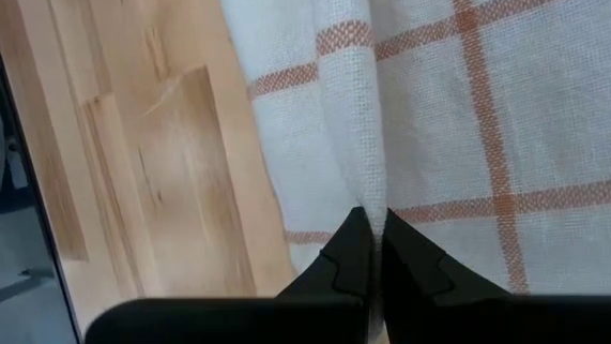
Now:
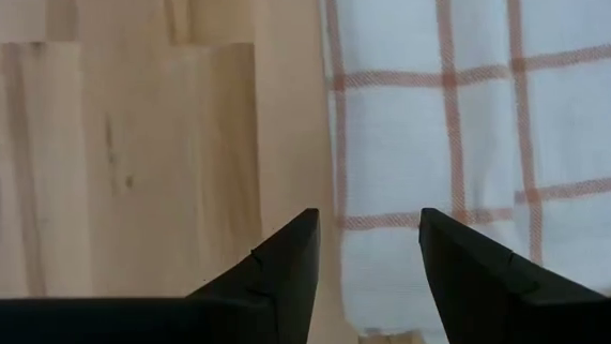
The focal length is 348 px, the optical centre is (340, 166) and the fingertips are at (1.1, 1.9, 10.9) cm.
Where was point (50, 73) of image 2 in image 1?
[106, 119]
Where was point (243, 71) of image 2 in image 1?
[203, 93]
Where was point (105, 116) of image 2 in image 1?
[138, 147]
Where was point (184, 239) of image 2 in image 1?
[198, 242]
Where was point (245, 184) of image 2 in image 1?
[225, 196]
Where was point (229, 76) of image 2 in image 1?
[196, 100]
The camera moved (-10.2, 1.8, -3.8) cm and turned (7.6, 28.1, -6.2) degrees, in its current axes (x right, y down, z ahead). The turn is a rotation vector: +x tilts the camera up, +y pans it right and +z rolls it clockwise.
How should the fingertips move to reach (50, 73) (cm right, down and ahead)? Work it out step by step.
Same point in image 1: (106, 119)
Lens distortion: small
With the camera's turn undone = (106, 119) rotated by (-7.6, -28.1, 6.2) degrees = (-289, 93)
Disparity in x = -289 − 50 = -339 px
Pixels from centre = -289 − 340 = -629 px
Depth = (focal length × move right − pixels from centre × move ahead) ÷ disparity = (348 × (-10.2) − (-629) × (-3.8)) ÷ (-339) = (-3549.6 − 2390.2) ÷ (-339) = -5939.8 ÷ (-339) = 17.5 cm
Right of the camera ≈ -14.8 cm
Down from the camera ≈ -4.7 cm
From the fingertips = (right, down, depth) − fingertips = (-14.8, -4.7, 17.5) − (1.1, 1.9, 10.9) = (-15.9, -6.6, 6.6) cm
Would the fingertips close on that exact spot? no
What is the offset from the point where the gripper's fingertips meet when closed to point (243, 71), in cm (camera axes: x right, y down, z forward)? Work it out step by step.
Same point in image 1: (203, 93)
Lens distortion: small
With the camera's turn undone = (203, 93) rotated by (-7.6, -28.1, 6.2) degrees = (-47, 89)
Disparity in x = -47 − 243 = -290 px
Pixels from centre = -47 − 340 = -387 px
Depth = (focal length × move right − pixels from centre × move ahead) ÷ disparity = (348 × (-10.2) − (-387) × (-3.8)) ÷ (-290) = (-3549.6 − 1470.6) ÷ (-290) = -5020.2 ÷ (-290) = 17.3 cm
Right of the camera = (x − centre x) × depth ÷ focal length = (243 − 340) × 17.3 ÷ 348 = -4.8 cm
Down from the camera = (y − centre y) × depth ÷ focal length = (71 − 166) × 17.3 ÷ 348 = -4.7 cm
From the fingertips = (right, down, depth) − fingertips = (-4.8, -4.7, 17.3) − (1.1, 1.9, 10.9) = (-5.9, -6.6, 6.4) cm
Would the fingertips close on that exact spot? no
